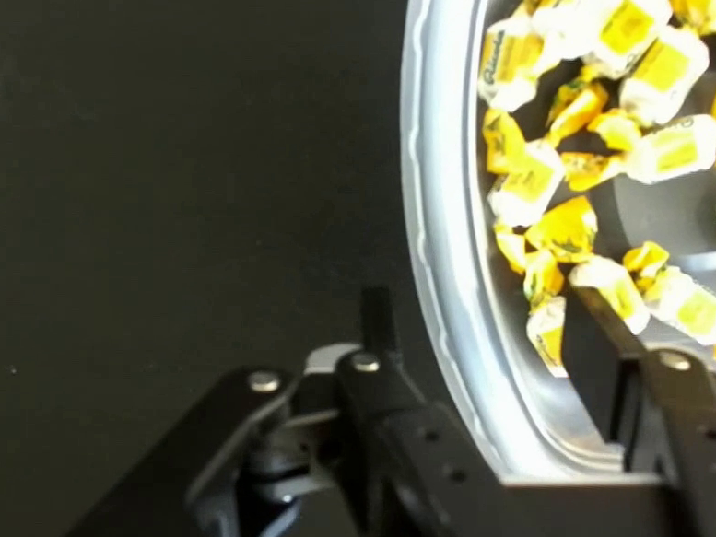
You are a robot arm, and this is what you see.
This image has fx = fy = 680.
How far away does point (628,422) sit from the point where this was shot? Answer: 13.4 cm
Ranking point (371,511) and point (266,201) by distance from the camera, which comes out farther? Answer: Point (266,201)
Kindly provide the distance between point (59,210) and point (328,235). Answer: 8.3 cm
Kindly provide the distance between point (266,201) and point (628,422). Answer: 12.1 cm
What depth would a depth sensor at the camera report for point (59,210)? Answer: 20.9 cm
